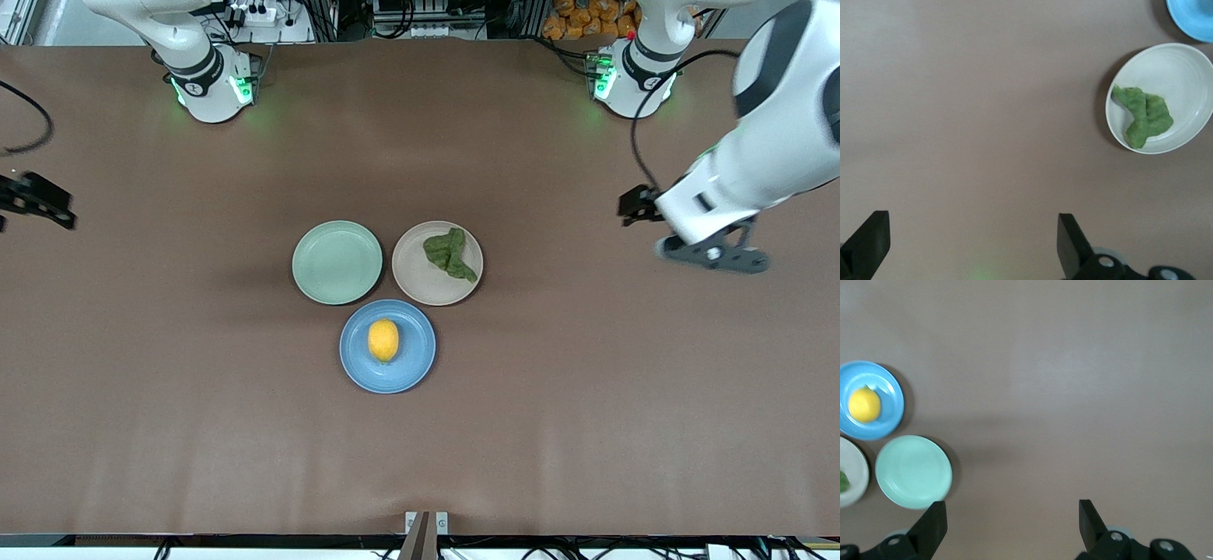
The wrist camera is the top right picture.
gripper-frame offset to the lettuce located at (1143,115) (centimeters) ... 27.1 to the right / 4.1 up / 33.2 forward
